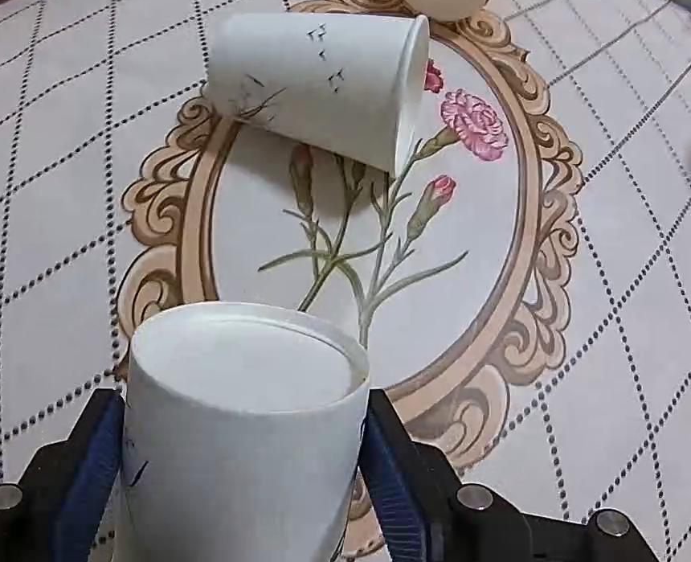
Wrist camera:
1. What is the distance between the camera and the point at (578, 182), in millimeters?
approx. 218 mm
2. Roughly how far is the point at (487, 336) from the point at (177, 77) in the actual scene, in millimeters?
approx. 182 mm
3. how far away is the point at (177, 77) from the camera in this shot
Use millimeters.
approx. 215 mm
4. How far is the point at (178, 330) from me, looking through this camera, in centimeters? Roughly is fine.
approx. 11 cm
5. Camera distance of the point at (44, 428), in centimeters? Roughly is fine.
approx. 14 cm
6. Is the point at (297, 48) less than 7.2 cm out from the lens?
no
